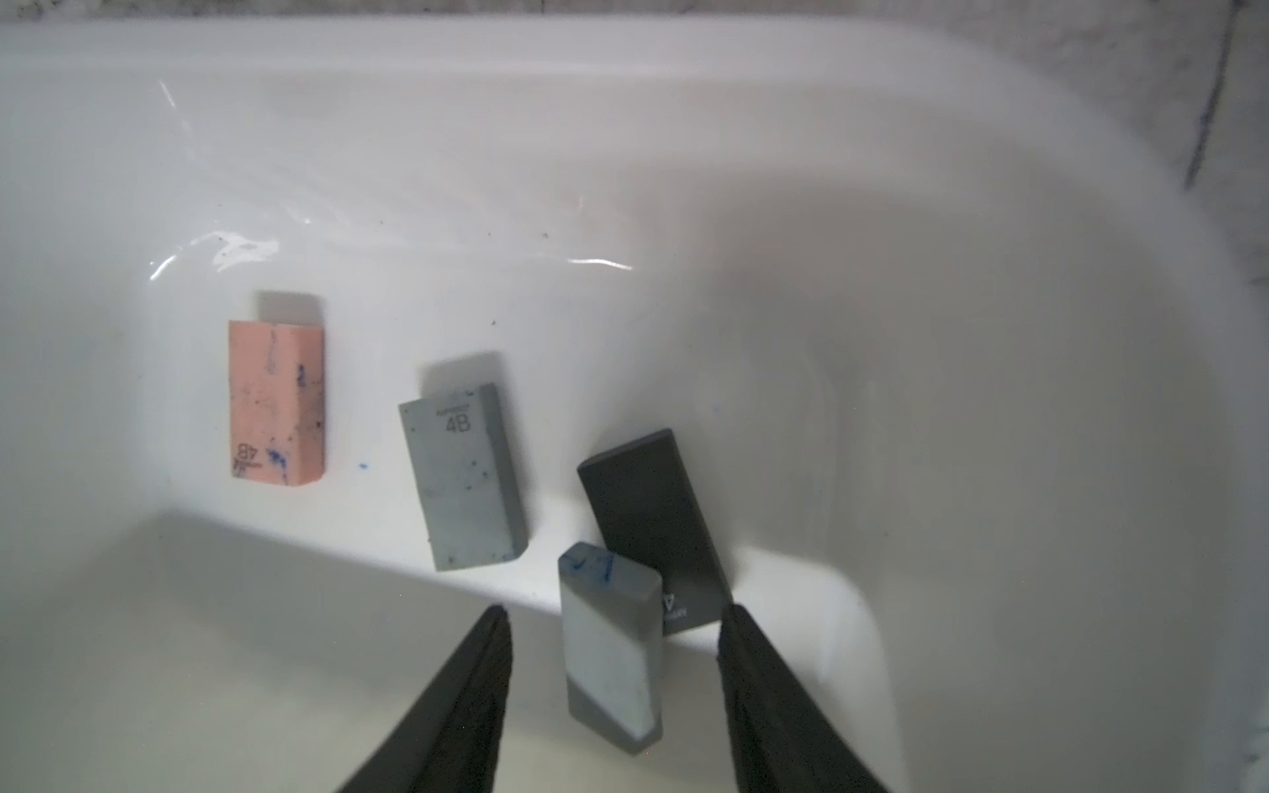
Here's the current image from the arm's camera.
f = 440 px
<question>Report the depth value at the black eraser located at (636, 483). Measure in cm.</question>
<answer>Looks like 10.9 cm.</answer>
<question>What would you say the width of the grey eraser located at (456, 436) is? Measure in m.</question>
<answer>Maybe 0.026 m.</answer>
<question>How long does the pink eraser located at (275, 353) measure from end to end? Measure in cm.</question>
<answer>4.3 cm, roughly.</answer>
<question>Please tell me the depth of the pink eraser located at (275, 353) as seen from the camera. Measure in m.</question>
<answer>It's about 0.124 m away.</answer>
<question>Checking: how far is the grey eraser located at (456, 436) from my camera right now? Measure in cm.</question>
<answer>It's roughly 11.6 cm from the lens.</answer>
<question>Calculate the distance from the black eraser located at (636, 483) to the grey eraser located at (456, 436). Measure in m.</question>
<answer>It comes to 0.048 m.</answer>
